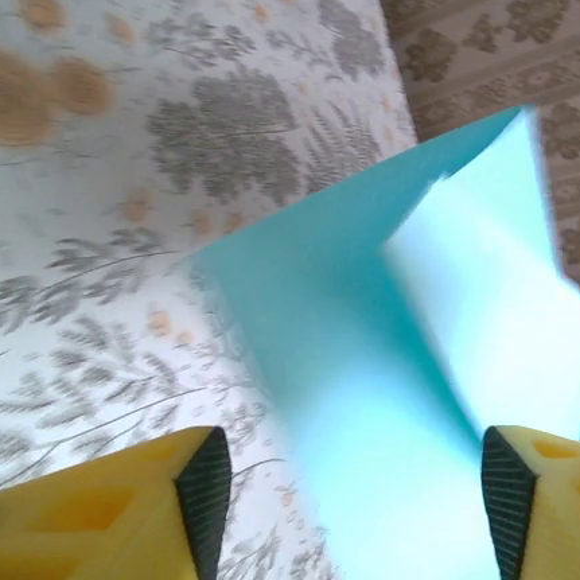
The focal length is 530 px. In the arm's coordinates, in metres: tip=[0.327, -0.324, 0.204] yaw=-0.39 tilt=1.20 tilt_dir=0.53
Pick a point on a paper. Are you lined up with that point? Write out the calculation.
Paper: pixel (450, 338)
Going straight down, the gripper lands at: (302, 451)
Error right in the picture ≈ 0.023 m
Error up in the picture ≈ 0.023 m
Picture right, in the arm's axes = (cos(yaw), sin(yaw)) = (cos(-0.39), sin(-0.39)) = (0.925, -0.380)
Picture up, in the arm's axes = (-sin(yaw), cos(yaw)) = (0.380, 0.925)
Move = error right × picture right + error up × picture up = 0.023 × (0.925, -0.380) + 0.023 × (0.380, 0.925) = (0.030, 0.013) m
Target = tip + move = (0.327, -0.324) + (0.030, 0.013) = (0.357, -0.311) m
Distance to move = √(0.030² + 0.013²) = 0.033 m
Lined up (within 0.02 m)? 0.033 ≥ 0.02, so no
